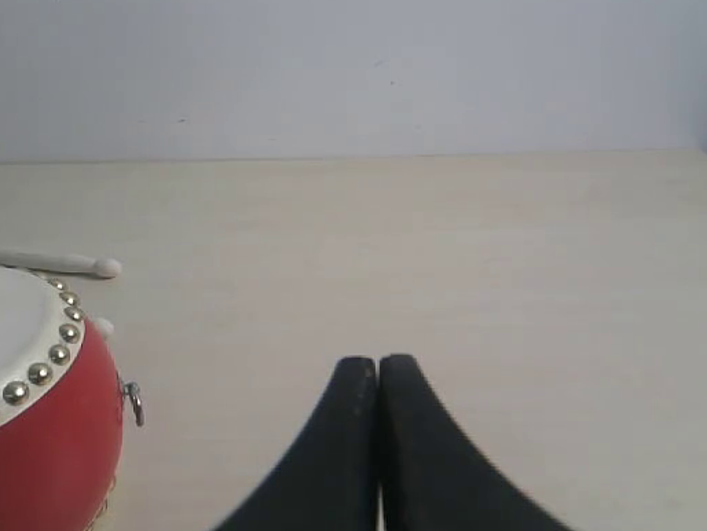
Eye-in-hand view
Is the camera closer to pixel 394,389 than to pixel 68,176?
yes
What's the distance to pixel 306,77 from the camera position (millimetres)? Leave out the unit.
646
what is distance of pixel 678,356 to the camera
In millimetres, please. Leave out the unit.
428
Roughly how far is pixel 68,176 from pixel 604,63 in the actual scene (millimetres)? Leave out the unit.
530
